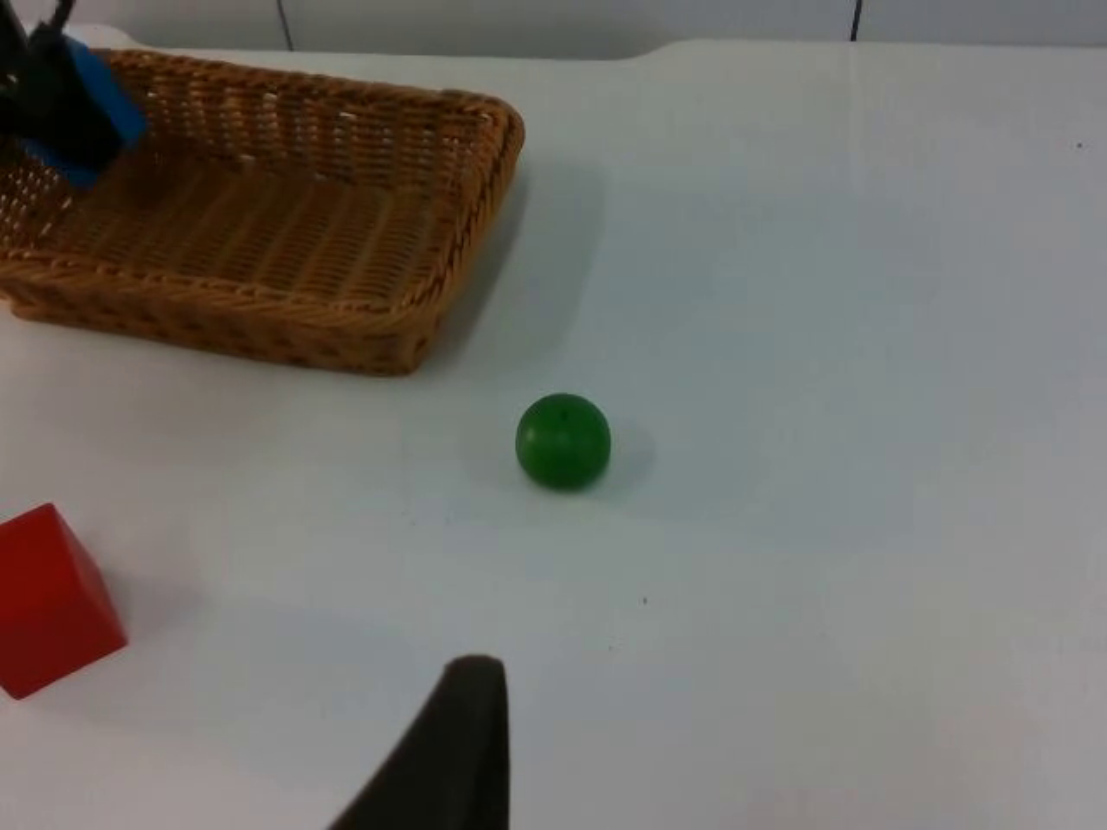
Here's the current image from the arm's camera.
Quick one: is the green ball under 0.024 m wide? Write 1 for yes and 0 for no. 0
Which one is closer up, the green ball or the basket? green ball
From the camera, how far is the red cube? (Unit: m) 0.404
